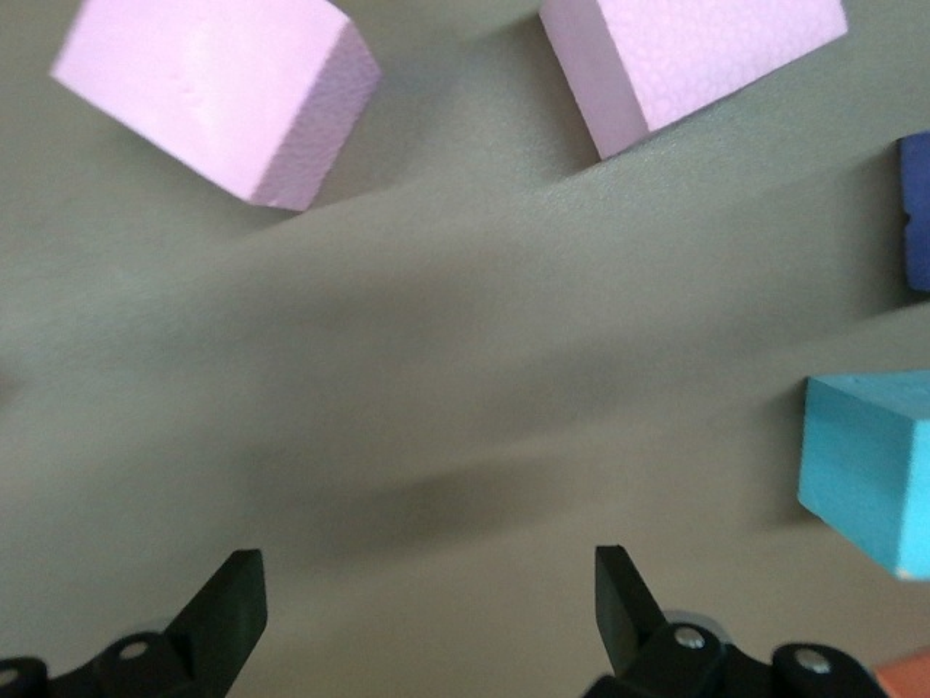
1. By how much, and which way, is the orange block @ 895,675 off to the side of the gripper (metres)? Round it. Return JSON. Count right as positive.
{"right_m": 0.21}
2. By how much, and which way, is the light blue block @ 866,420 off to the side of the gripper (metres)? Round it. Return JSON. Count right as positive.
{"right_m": 0.16}
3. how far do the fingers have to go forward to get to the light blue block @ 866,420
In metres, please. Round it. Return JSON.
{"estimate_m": 0.04}
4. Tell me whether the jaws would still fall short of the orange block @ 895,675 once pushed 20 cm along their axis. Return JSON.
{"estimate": false}
